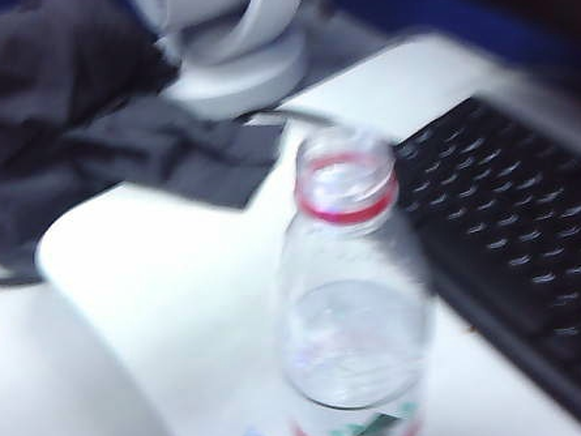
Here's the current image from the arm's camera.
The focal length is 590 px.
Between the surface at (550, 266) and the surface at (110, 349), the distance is 30.4 centimeters.
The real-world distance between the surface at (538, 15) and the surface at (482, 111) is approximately 11.9 centimeters.
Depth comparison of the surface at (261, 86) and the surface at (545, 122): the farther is the surface at (261, 86).
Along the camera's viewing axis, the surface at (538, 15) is 37.6 centimeters out.
